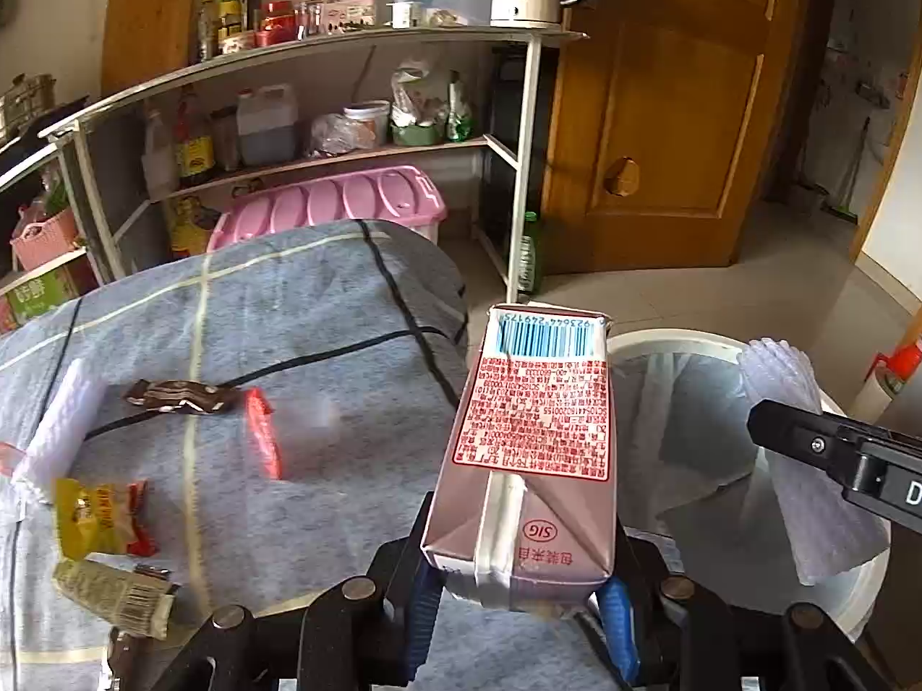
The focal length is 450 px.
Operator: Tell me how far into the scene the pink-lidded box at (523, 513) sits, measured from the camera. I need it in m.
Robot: about 0.085 meters
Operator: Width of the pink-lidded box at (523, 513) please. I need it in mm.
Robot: about 36 millimeters
